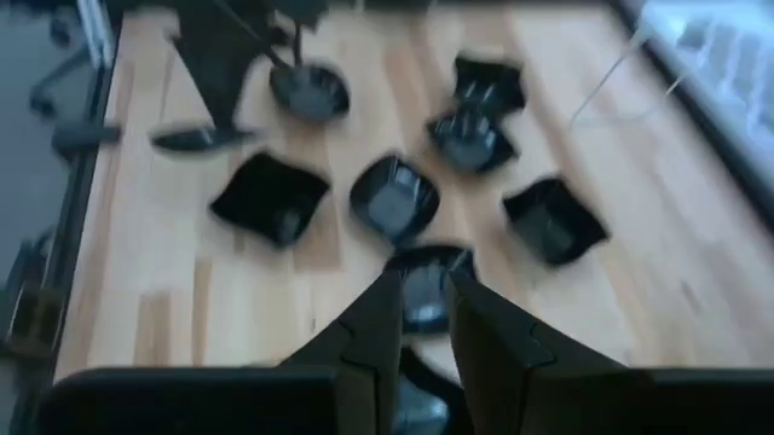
Find the distance between the black plate @ <423, 290> and the camera.
About 33.6 centimetres

From the camera's perspective on the wrist, up or down to point at the black plate @ <423, 290>?
Down

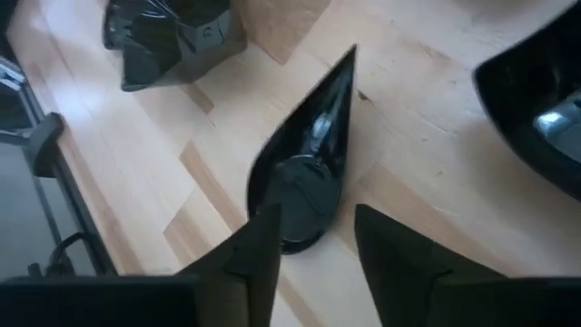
Find the distance between the squarish plate @ <556, 100> and the camera.
About 9.3 centimetres

From the camera's perspective on the wrist, up or down to point at the squarish plate @ <556, 100>?
Up

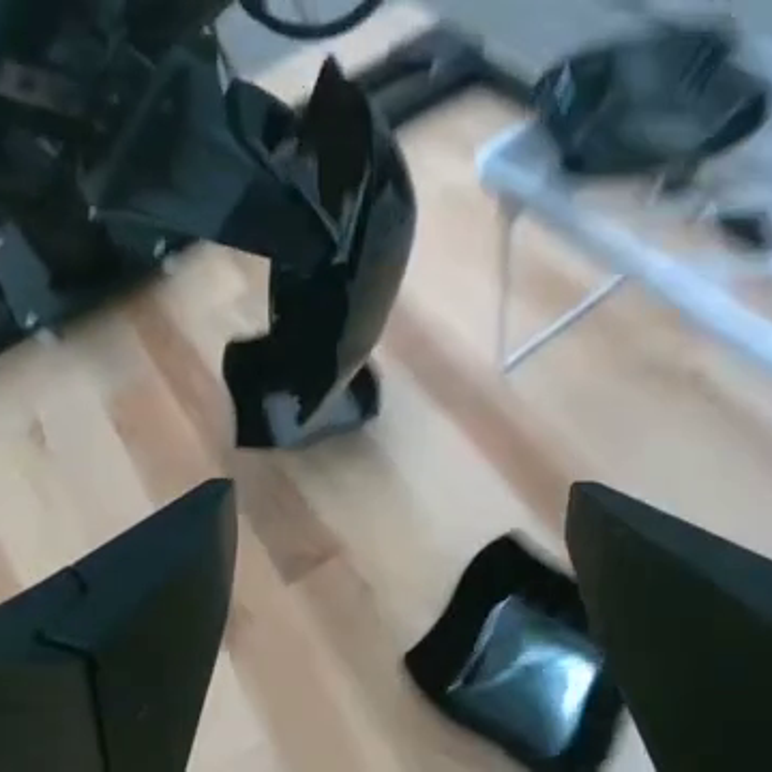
Find the distance between the plate @ <522, 657> and the camera.
About 32.2 centimetres

From the camera's perspective on the wrist, up or down to point at the plate @ <522, 657>?
Down

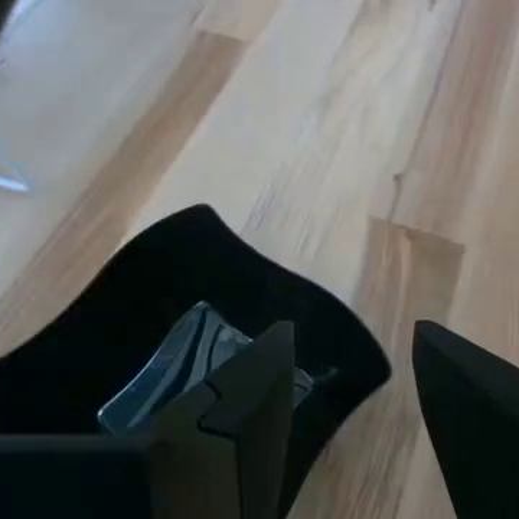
Find the distance between the plate @ <175, 260> and the camera.
About 17.4 centimetres

